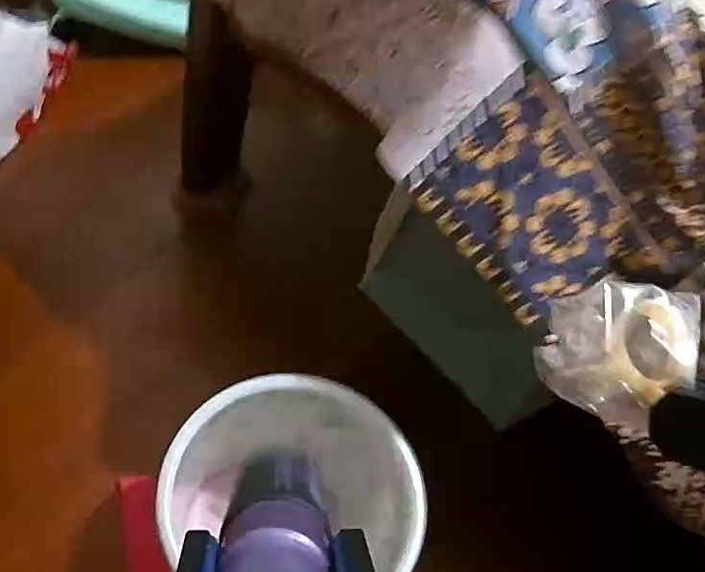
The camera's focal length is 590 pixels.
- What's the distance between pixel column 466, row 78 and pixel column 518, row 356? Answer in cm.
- 38.5 cm.
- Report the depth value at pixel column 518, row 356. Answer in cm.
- 61.4 cm.
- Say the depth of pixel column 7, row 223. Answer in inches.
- 24.9 in.
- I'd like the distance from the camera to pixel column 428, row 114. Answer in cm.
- 30.2 cm.
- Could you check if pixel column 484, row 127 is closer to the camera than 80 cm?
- Yep.
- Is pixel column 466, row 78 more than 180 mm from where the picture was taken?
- Yep.
